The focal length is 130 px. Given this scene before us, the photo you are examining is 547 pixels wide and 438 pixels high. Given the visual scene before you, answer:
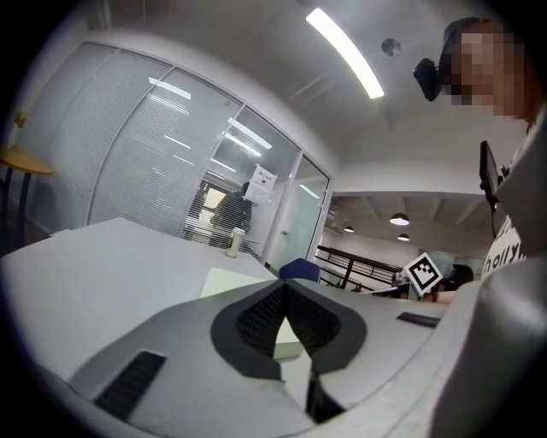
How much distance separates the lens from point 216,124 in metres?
1.13

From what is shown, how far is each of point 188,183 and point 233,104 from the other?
3.477ft

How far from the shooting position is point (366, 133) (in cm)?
214.1

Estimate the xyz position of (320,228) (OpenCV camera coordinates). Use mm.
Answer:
(728, 230, 2275)

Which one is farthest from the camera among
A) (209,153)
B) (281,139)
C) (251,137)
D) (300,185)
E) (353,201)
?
(353,201)

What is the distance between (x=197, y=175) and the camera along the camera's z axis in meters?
1.11

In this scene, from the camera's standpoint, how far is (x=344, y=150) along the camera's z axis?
2538 millimetres

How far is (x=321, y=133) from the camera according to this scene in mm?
2082

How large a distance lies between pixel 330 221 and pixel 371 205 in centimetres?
197.2

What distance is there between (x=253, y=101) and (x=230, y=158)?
870mm

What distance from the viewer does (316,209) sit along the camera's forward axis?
2.29 meters

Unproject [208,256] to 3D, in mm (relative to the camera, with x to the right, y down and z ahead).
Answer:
(-391, 221, 639)

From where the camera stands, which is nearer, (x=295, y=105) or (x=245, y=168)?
(x=245, y=168)

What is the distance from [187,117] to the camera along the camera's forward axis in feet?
3.10

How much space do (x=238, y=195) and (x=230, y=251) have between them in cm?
79.4

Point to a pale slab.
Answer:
[235, 284]

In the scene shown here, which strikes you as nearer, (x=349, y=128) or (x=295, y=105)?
(x=295, y=105)

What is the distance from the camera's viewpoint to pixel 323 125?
2.10 metres
